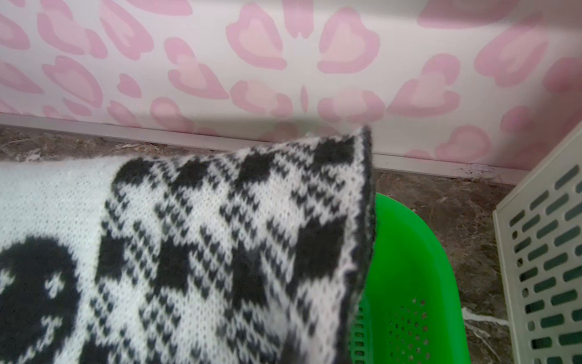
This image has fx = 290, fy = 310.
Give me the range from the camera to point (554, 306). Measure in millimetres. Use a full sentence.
From the viewpoint of this photo, point (554, 306) is 201 millimetres away.
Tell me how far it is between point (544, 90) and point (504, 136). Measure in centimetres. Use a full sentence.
A straight line from point (544, 90) to point (504, 136) would be 6 centimetres long.
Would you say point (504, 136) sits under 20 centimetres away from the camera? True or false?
False.
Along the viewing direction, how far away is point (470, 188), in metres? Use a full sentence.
Point (470, 188) has a depth from the camera of 0.31 metres.
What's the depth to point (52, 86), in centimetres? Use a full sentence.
The distance from the camera to point (52, 86) is 41 centimetres.
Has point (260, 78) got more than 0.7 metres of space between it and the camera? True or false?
False.
